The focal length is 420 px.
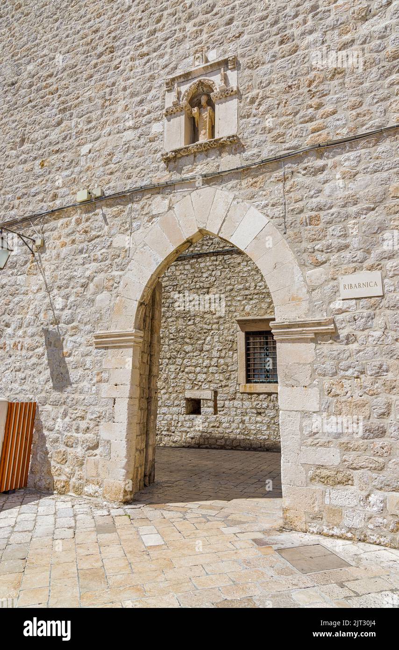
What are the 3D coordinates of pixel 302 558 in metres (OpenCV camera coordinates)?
(0.71, 1.61, 2.90)

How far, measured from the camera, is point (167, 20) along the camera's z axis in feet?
16.3

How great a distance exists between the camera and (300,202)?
3.89m

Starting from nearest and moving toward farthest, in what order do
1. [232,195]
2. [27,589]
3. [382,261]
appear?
1. [27,589]
2. [382,261]
3. [232,195]

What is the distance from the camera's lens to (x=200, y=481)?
5430 mm

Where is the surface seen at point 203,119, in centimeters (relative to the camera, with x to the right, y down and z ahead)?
(4, -227, 465)

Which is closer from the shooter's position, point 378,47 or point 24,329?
point 378,47

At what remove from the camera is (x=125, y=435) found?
4352 mm

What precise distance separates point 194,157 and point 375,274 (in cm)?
231

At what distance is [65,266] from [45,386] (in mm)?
1475

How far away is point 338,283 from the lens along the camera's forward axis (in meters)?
3.62

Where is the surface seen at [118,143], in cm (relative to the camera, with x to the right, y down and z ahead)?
(-97, -217, 504)

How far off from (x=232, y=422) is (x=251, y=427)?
0.41 meters

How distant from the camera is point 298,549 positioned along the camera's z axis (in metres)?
3.07

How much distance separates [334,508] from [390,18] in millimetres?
4245

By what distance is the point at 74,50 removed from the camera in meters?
5.61

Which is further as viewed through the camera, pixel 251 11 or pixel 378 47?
pixel 251 11

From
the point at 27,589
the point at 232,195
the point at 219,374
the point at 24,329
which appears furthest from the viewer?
the point at 219,374

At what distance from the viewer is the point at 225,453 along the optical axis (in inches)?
318

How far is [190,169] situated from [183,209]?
47cm

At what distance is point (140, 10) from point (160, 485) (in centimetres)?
583

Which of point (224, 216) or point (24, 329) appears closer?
point (224, 216)

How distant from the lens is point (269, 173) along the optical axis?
409 centimetres
